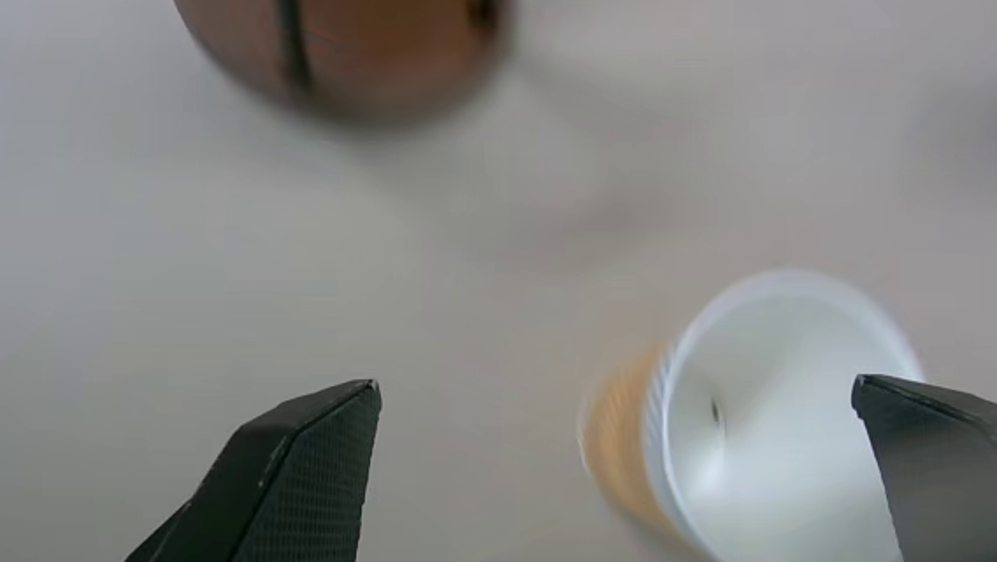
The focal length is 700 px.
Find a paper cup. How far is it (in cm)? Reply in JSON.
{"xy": [727, 438], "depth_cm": 23.8}
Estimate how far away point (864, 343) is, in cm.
16.8
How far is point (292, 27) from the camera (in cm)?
19.2
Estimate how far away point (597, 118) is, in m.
0.246
